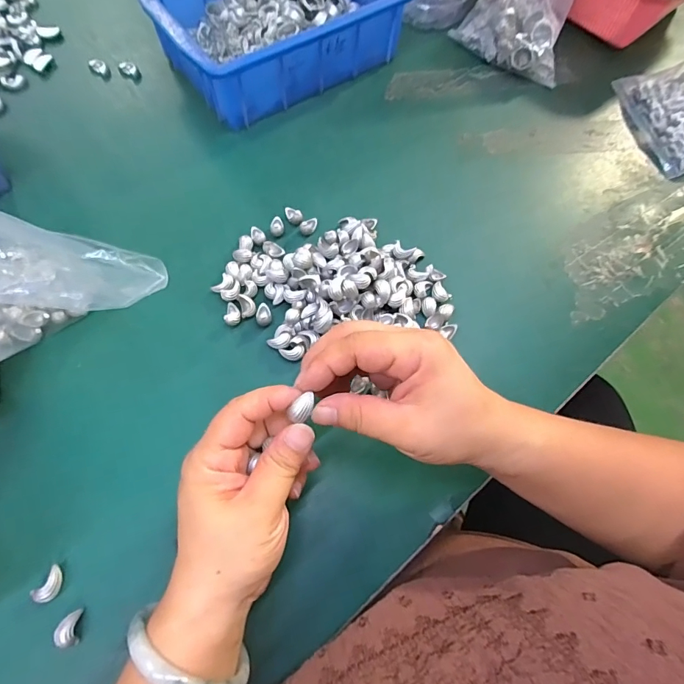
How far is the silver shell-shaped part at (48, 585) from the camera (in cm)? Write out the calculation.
Edges: (62, 568), (34, 602)
Real size ≈ 2.8 cm
Apparent size = √((62 − 34)² + (602 − 568)²) = 44 px
Focal length ≈ 410 px
Distance = focal length × real size ÷ apparent size = 410 × 2.8 ÷ 44 = 26.1 cm
